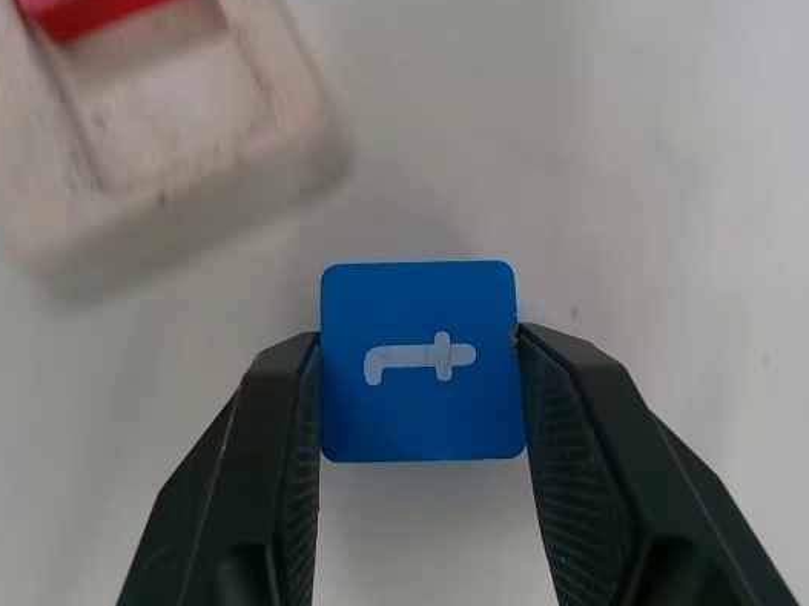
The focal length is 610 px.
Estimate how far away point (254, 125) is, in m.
0.104
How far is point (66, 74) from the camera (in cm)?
10.5
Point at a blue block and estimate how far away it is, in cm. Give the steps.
Location: (419, 359)
Endpoints: (419, 262), (423, 459)
Span in the image = sqrt((423 - 419)^2 + (459 - 262)^2) = 197 px
Real span ≈ 3.1 cm
Depth = focal length * real span / span in the image = 610 * 3.1 / 197 = 9.6 cm
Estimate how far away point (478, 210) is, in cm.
11.4
